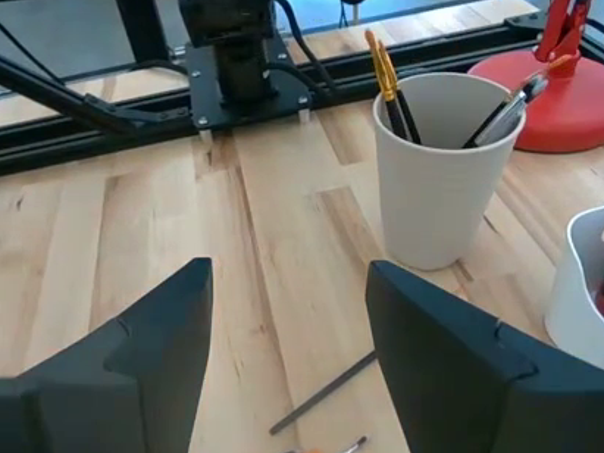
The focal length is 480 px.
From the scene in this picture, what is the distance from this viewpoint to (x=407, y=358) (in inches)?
3.42

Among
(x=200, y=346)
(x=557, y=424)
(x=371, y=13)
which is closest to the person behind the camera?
(x=557, y=424)

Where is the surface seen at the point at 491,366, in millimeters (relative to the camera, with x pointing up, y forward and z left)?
(-18, 64, -24)

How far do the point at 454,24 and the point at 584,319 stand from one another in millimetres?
483

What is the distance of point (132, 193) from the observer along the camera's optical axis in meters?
0.45

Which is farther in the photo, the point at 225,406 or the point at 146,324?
the point at 225,406

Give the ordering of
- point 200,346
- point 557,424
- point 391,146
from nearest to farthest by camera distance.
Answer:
point 557,424 < point 200,346 < point 391,146

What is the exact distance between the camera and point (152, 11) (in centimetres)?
90.0

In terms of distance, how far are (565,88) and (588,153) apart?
7.0 cm

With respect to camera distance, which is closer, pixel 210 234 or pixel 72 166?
pixel 210 234

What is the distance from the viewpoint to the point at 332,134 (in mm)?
493

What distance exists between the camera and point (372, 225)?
0.40 meters

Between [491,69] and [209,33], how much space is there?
28.9 centimetres

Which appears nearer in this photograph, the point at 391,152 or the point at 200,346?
the point at 200,346

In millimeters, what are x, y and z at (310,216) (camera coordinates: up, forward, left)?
(8, 413, -6)

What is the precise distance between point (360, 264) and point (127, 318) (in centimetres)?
30.9

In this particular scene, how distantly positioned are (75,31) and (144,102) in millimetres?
2745

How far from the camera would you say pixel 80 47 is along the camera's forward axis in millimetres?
2574

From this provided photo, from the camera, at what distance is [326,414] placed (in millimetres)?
295

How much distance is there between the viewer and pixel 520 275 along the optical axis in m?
0.36

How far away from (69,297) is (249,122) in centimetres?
25.1

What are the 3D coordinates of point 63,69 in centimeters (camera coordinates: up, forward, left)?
(83.4, 239.0, 126.8)

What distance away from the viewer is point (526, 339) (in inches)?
2.85
